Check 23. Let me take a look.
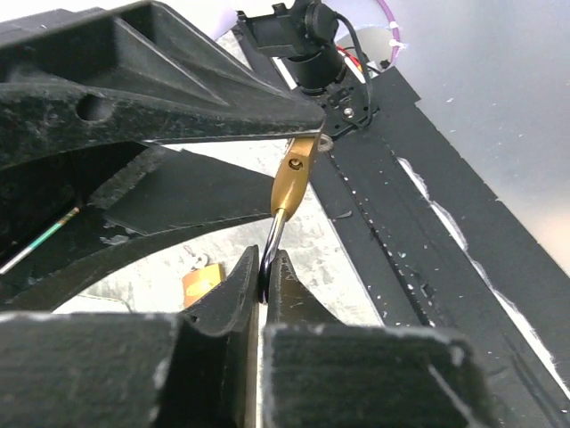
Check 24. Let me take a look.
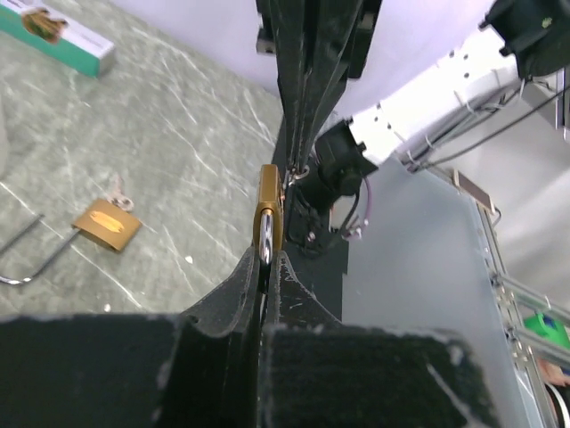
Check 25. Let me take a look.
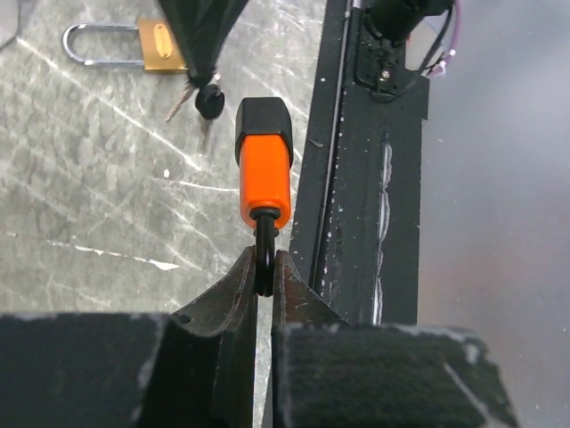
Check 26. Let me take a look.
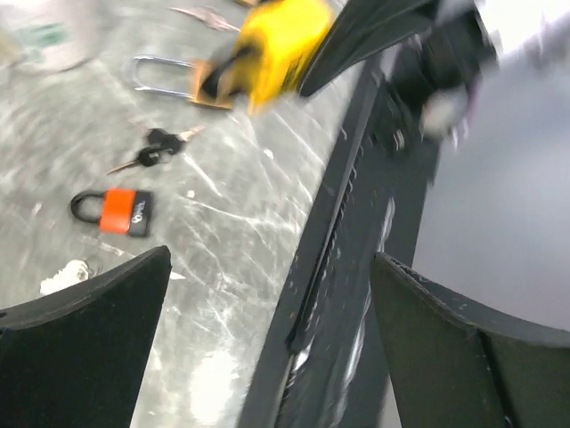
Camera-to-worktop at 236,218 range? 38.9cm
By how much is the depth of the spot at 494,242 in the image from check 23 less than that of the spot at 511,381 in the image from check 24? 28.9cm
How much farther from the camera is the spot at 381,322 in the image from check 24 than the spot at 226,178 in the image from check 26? 12.9cm
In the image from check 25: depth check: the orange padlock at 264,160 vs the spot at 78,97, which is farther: the spot at 78,97
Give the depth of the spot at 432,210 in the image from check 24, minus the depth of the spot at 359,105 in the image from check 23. 35.3cm
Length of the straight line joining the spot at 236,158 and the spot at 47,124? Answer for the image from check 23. 41.4cm
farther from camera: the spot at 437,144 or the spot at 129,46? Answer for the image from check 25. the spot at 437,144
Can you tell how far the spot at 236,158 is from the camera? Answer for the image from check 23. 49.4cm
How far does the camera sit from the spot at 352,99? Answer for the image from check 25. 42.6cm
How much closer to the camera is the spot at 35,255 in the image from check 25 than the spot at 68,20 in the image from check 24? 20.3cm
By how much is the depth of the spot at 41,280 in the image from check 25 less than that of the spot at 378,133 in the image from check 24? 17.2cm
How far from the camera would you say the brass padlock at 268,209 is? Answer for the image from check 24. 14.3cm
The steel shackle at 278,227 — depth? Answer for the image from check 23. 13.7cm
